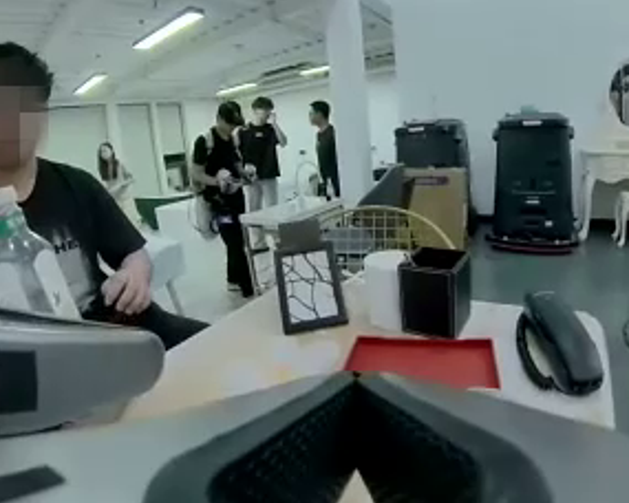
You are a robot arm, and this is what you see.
> Point to the red tray. It may not be in the frame, in which case answer not visible.
x=424, y=358
